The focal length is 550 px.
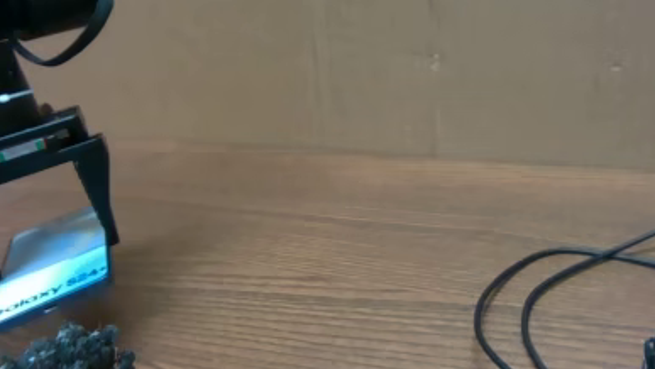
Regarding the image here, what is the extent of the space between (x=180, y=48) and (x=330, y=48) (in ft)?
0.74

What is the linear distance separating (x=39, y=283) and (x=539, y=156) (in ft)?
1.61

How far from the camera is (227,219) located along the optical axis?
590mm

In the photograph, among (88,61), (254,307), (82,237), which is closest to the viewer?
(82,237)

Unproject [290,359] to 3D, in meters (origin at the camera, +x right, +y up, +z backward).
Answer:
(-0.025, -0.121, -0.392)

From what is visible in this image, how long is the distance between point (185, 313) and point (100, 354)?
1.227ft

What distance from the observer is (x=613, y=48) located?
52.3 cm

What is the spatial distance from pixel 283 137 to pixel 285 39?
0.436 ft

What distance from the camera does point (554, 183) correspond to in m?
0.56

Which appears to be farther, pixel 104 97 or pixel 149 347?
pixel 104 97

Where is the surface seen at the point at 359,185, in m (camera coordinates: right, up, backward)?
(0.037, 0.000, -0.618)

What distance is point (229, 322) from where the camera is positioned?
43.8 centimetres

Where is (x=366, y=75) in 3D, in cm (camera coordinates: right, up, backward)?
(4.7, 13.1, -65.3)

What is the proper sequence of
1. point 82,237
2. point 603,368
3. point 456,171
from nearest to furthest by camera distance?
point 603,368 → point 82,237 → point 456,171

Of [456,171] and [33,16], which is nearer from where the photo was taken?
[33,16]

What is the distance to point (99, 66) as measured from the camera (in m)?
0.83

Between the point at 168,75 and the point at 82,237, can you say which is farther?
the point at 168,75

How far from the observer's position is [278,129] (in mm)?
741

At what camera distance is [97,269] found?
1.235ft

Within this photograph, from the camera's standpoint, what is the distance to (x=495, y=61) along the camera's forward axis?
58.1 cm

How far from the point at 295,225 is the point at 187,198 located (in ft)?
0.52

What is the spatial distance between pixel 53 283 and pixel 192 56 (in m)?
0.45

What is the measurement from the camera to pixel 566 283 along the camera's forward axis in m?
0.42
